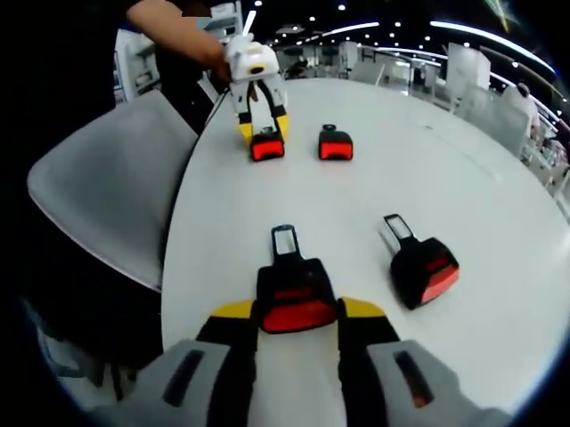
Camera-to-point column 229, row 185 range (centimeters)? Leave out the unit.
24.2

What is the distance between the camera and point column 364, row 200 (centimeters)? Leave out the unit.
19.7

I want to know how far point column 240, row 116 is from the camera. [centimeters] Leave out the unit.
27.7

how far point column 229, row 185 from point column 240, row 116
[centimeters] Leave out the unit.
13.4

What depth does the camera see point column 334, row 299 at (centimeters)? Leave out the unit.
11.2

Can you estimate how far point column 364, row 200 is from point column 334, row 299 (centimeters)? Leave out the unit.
12.4

